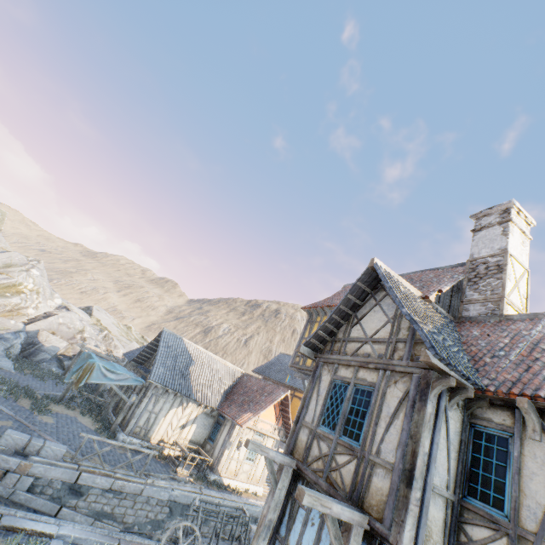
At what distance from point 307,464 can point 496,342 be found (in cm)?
571

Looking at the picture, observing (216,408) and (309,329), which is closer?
(309,329)

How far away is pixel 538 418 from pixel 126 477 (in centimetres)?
1401

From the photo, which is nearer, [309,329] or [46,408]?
[309,329]

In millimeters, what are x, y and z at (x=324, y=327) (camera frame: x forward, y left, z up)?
(8953, -1721, -1805)

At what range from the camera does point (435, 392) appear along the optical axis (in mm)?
5379

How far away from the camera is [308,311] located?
14070mm

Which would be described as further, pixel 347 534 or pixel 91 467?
pixel 91 467

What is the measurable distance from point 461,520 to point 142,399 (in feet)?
52.7

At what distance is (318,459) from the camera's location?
22.2 ft

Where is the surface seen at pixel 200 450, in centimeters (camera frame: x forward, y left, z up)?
(1664, 439, -1084)

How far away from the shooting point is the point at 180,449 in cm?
1533

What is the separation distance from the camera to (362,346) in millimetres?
7684

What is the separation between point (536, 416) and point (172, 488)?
14.2m

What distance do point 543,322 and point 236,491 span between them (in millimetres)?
17426

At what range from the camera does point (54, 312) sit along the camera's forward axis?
26500mm

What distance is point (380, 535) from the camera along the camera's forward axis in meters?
4.76

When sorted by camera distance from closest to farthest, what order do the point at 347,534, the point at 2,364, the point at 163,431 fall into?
the point at 347,534
the point at 163,431
the point at 2,364

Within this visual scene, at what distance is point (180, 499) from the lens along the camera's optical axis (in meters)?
12.6

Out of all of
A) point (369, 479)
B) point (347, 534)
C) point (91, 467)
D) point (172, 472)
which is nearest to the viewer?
point (347, 534)

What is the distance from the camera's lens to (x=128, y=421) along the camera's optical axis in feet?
51.5

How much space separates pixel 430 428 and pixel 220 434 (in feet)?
50.6

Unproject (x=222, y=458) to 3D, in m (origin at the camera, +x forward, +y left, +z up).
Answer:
(16.25, 2.97, -11.10)
